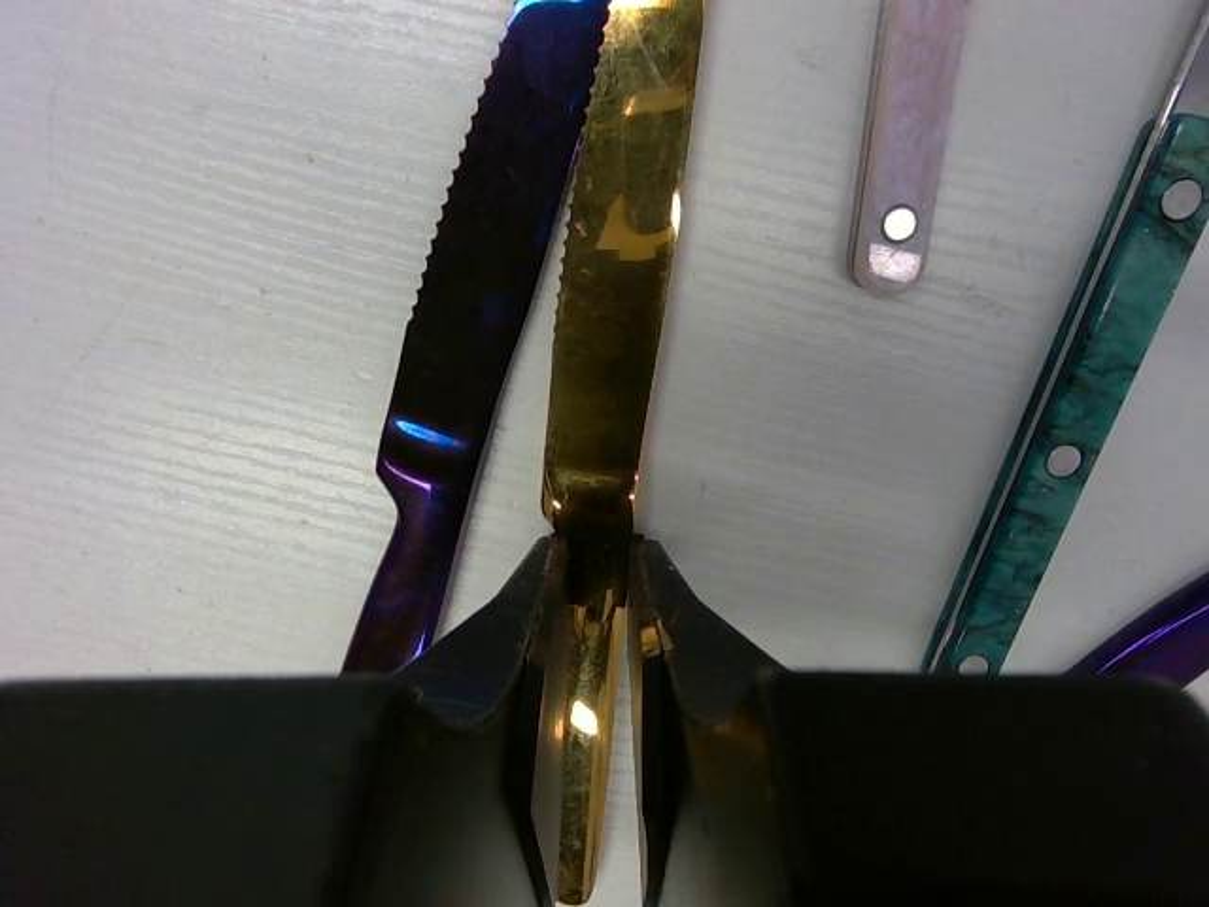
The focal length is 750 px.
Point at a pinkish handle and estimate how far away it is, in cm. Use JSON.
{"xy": [907, 133], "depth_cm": 11.6}
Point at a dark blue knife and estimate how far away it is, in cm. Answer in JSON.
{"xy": [482, 286], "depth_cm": 13.0}
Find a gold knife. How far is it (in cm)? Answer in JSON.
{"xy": [613, 286], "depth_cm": 12.7}
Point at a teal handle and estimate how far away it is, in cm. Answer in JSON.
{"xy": [1075, 416], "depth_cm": 13.1}
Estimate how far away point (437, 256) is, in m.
0.13
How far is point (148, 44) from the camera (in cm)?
11.9
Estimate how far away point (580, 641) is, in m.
0.15
